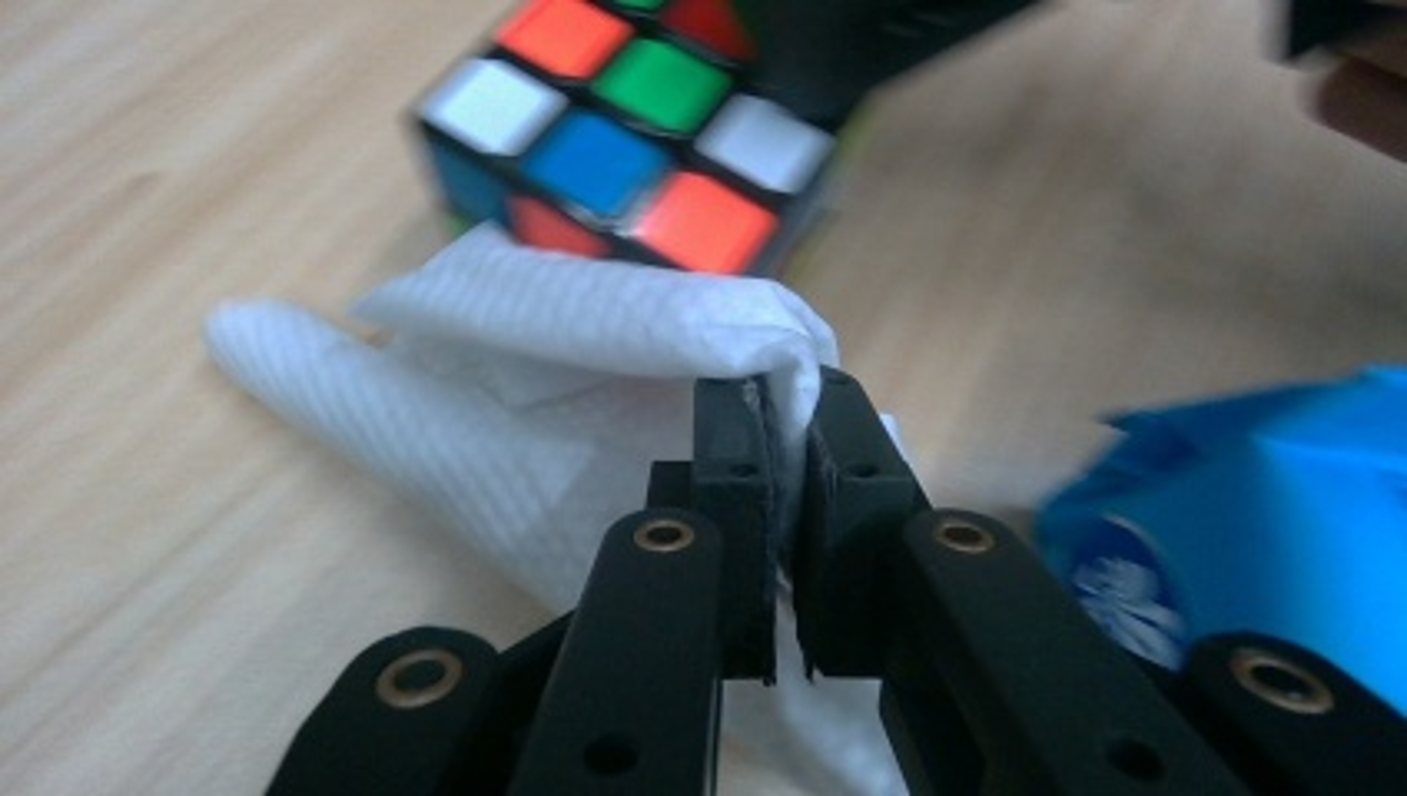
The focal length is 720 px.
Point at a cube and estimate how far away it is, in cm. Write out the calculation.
Location: (608, 140)
Edge pixels: (426, 137), (834, 137)
Size in the image = 834 − 426 = 408 px
Real size ≈ 6.1 cm
Depth = focal length × real size / size in the image = 720 × 6.1 / 408 = 10.8 cm
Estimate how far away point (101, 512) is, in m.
0.132
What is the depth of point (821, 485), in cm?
7.4
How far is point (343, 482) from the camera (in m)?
0.138
